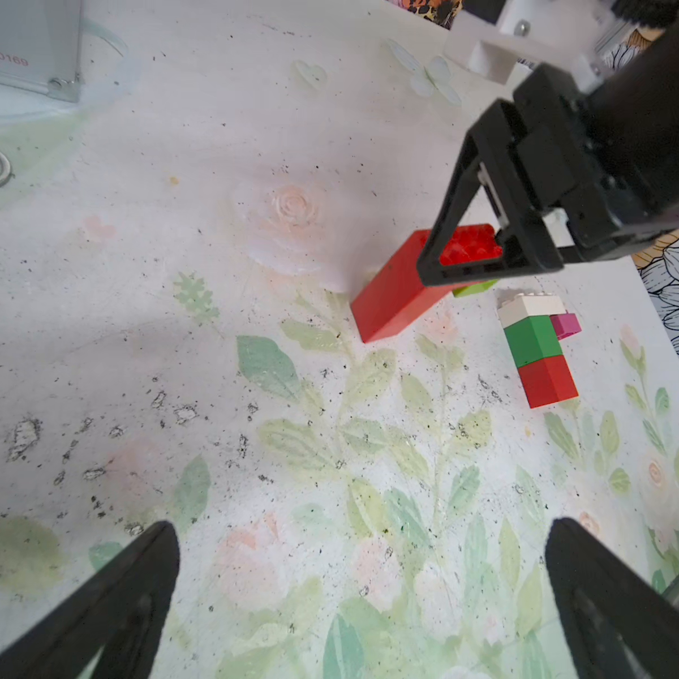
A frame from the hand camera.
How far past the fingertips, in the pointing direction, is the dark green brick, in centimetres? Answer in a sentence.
Only counting the approach direction, the dark green brick is forward of the fingertip plane by 25.6 cm.

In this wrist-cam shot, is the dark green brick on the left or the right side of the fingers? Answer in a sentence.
Compared with the jaws, the dark green brick is off to the right.

